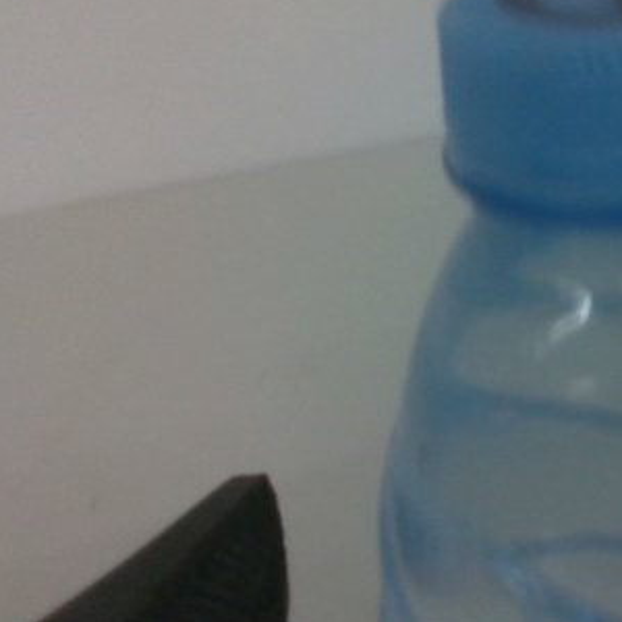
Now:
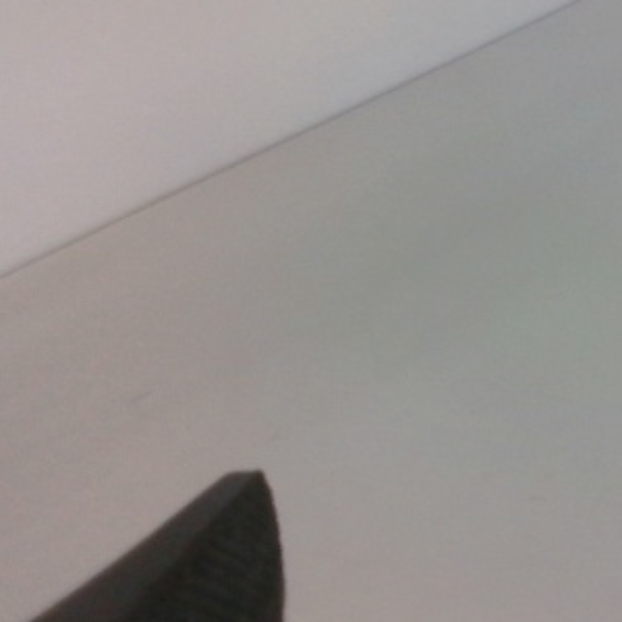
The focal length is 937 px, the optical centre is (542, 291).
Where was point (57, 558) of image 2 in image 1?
out of view
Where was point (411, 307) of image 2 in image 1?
[318, 316]
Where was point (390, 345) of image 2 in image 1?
[266, 354]
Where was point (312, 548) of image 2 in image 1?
out of view
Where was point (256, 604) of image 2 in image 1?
on the gripper
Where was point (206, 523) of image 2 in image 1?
on the gripper
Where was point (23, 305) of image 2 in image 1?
out of view
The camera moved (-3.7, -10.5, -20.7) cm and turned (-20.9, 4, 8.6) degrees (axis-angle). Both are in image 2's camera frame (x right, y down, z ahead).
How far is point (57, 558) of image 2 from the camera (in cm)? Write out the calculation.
In image 1: out of view, so can't triangulate
Depth ≈ 44.5 cm
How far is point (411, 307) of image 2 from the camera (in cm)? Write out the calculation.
In image 1: (318, 316)
Lens distortion: small
Without the rotation = (318, 316) rotated by (20.9, -4, -8.6) degrees = (213, 2)
Shift in y = 2 - 307 = -305 px
Pixels from centre = 2 - 291 = -289 px
Depth = (focal length · move down - pixels from centre · move ahead) / shift = (937 · (-10.5) - (-289) · (-20.7)) / (-305) = (-9838.5 - 5982.3) / (-305) = -15820.8 / (-305) = 51.9 cm
